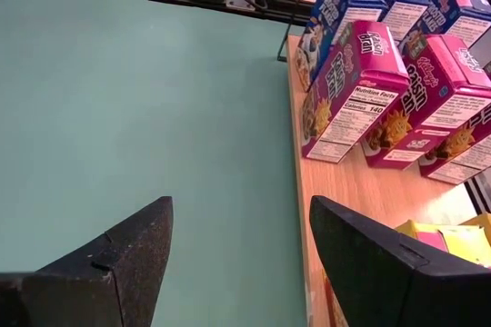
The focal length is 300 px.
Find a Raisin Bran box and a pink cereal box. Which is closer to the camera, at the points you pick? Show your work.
Raisin Bran box: pixel (478, 145), depth ~ 27.5 cm
Pink cereal box: pixel (361, 82), depth ~ 23.0 cm
Compare the depths: 23.0 < 27.5
Closer to the camera: pink cereal box
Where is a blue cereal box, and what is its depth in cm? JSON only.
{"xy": [462, 18], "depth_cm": 31.1}
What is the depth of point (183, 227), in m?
0.31
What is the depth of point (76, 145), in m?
0.34
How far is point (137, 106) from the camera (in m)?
0.39
